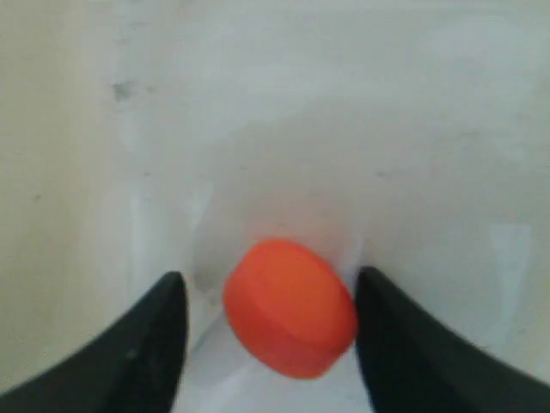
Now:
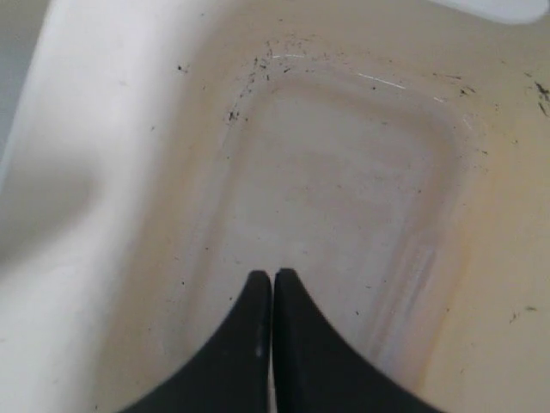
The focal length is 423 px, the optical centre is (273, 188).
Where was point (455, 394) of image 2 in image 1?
out of view
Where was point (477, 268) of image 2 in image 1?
out of view
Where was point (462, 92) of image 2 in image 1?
out of view
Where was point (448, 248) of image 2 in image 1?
out of view
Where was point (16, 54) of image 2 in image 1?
out of view
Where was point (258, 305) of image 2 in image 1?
on the gripper
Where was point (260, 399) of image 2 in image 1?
on the gripper
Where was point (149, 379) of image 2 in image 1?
out of view
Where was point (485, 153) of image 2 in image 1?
out of view
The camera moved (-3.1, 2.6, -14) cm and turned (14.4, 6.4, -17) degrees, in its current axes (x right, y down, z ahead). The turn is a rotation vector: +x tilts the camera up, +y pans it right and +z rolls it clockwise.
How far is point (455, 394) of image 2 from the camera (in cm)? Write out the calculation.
In image 1: out of view, so can't triangulate
Estimated depth: about 19.1 cm
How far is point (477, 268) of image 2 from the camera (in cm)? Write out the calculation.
In image 1: out of view, so can't triangulate
Estimated depth: about 21.4 cm
